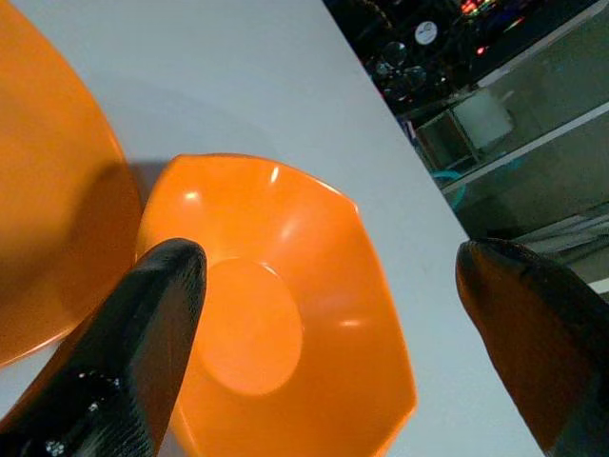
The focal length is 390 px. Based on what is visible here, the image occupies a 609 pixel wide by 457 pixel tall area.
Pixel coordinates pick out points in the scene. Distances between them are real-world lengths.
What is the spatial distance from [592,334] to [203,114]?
0.269 meters

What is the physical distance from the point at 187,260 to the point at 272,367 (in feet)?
0.543

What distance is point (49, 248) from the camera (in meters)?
0.171

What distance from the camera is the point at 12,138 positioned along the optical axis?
7.10 inches

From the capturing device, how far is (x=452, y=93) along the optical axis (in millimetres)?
965

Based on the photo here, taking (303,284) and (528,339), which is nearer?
(528,339)

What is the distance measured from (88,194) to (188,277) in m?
0.137

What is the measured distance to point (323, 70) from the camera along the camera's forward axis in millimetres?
472

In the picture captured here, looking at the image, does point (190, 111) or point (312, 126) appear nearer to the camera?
point (190, 111)

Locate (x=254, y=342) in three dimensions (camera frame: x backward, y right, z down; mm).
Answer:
(-230, -30, 70)

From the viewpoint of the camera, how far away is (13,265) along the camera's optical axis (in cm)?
15.9

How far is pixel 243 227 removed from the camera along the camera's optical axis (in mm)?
244

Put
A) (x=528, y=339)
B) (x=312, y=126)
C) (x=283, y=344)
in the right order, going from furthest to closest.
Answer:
(x=312, y=126), (x=283, y=344), (x=528, y=339)

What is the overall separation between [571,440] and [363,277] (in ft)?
0.658

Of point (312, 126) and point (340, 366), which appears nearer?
point (340, 366)

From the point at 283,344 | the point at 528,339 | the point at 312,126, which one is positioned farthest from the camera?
the point at 312,126

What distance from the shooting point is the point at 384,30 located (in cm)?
88.1

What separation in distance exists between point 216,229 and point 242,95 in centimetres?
15.0

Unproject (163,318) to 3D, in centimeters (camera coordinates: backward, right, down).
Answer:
(-7.2, -2.6, 1.8)

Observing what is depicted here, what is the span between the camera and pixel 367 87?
561mm

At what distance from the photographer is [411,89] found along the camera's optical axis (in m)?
0.775

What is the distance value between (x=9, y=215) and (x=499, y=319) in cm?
19.2

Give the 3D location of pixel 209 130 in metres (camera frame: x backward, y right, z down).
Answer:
(-0.278, -0.069, -0.067)
